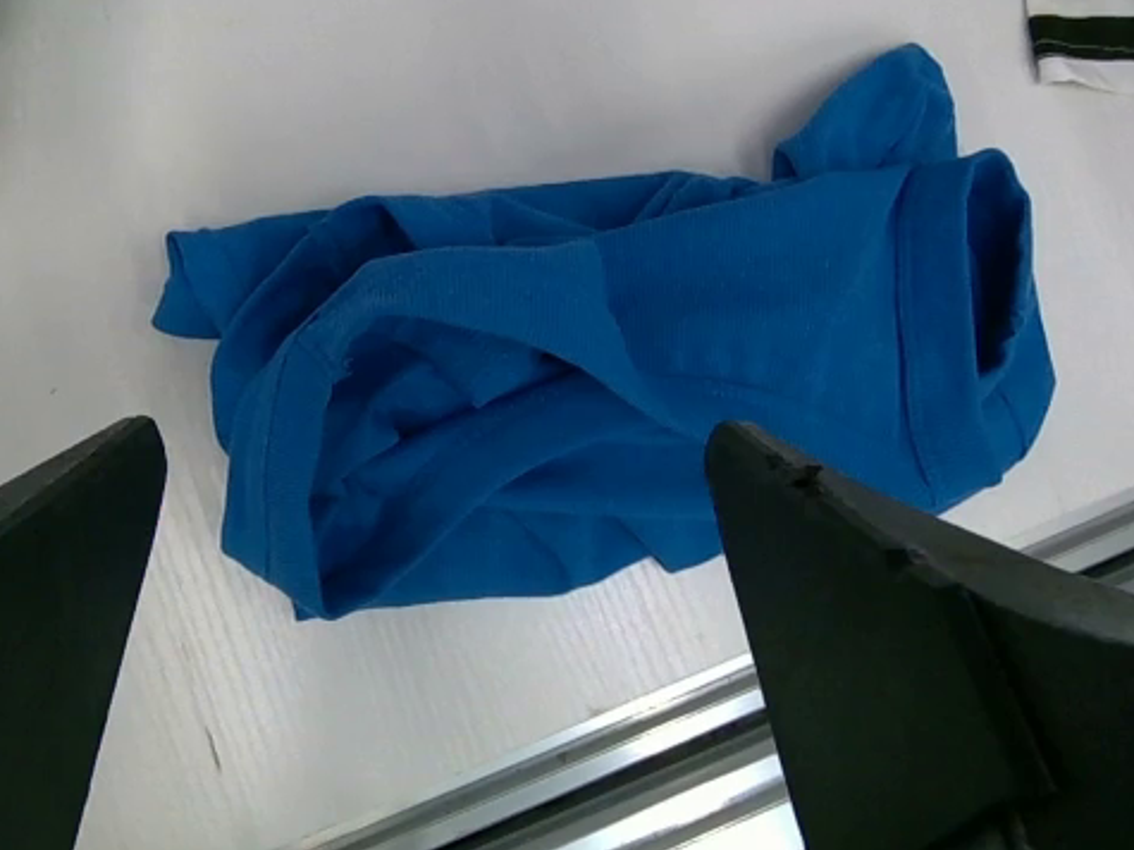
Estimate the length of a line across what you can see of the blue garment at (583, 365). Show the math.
True span ≈ 29.2 cm
Edges: (231, 455), (1029, 251)
Span in the image = √((1029 − 231)² + (455 − 251)²) = 824 px
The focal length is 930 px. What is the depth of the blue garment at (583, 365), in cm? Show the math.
Distance = focal length × true span ÷ span in the image = 930 × 29.2 ÷ 824 = 33.0 cm
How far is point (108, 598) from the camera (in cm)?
12.5
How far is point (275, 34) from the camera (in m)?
0.356
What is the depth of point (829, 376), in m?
0.312
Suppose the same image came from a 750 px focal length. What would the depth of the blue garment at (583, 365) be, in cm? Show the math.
Distance = focal length × true span ÷ span in the image = 750 × 29.2 ÷ 824 = 26.6 cm
